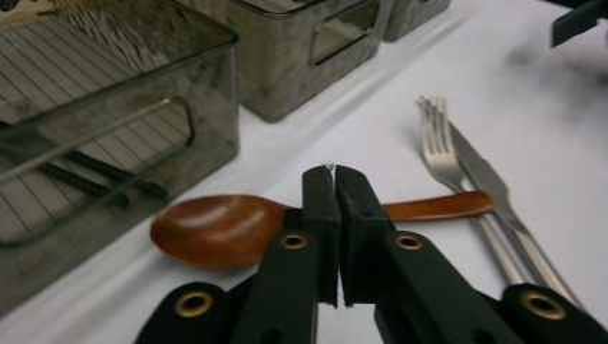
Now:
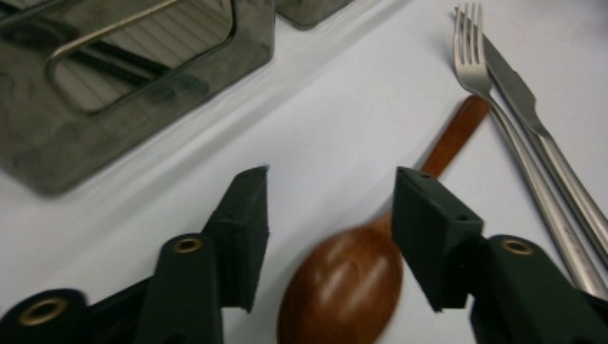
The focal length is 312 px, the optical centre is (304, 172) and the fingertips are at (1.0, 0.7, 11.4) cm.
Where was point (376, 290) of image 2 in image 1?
out of view
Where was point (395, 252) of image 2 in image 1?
out of view
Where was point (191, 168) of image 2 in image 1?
[139, 288]
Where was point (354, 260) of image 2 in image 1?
out of view
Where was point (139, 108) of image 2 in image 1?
[88, 221]
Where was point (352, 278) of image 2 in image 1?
out of view
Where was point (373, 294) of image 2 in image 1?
out of view
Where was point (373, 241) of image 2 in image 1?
out of view
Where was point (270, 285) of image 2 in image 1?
out of view
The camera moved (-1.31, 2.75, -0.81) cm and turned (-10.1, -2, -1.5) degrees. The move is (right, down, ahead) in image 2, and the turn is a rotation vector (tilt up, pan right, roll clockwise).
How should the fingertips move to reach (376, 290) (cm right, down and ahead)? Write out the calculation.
In image 1: out of view, so can't triangulate
Estimated depth ≈ 12.4 cm
Right of the camera = (x - centre x) × depth / focal length = (376 - 304) × 12.4 / 312 = 2.9 cm
Down from the camera = (y - centre y) × depth / focal length = (290 - 172) × 12.4 / 312 = 4.7 cm
Offset = (right, down, depth) - fingertips = (2.9, 4.7, 12.4) - (1.0, 0.7, 11.4) = (1.9, 4.0, 1.0) cm
If I closed now, would that point be between the fingertips? no
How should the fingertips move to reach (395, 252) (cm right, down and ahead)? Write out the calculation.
In image 1: out of view, so can't triangulate
Estimated depth ≈ 12.0 cm
Right of the camera = (x - centre x) × depth / focal length = (395 - 304) × 12.0 / 312 = 3.5 cm
Down from the camera = (y - centre y) × depth / focal length = (252 - 172) × 12.0 / 312 = 3.1 cm
Offset = (right, down, depth) - fingertips = (3.5, 3.1, 12.0) - (1.0, 0.7, 11.4) = (2.5, 2.4, 0.6) cm
If I closed now, would that point be between the fingertips? no
